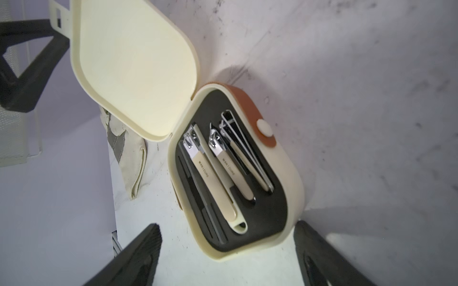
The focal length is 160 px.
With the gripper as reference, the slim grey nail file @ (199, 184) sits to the left.
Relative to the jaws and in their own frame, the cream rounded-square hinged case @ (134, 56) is 3.2 in to the left, 3.4 in up and 3.6 in forward.
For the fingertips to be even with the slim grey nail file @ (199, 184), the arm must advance 1.7 in.
